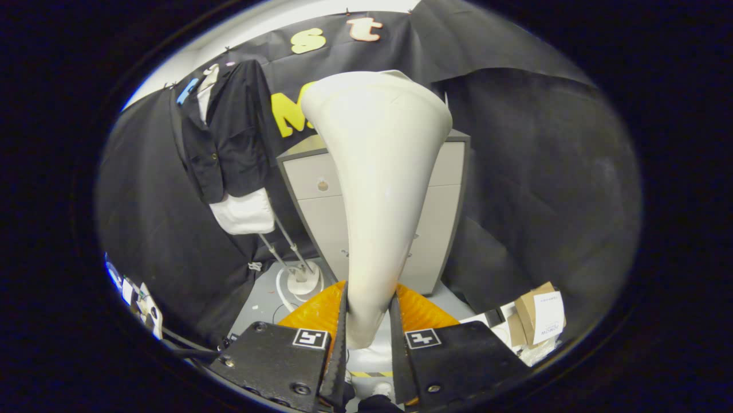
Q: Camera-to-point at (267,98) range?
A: 44.7 centimeters.
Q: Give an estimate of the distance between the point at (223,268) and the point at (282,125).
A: 128.6 centimeters.
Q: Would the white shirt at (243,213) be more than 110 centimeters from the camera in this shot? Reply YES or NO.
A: NO.
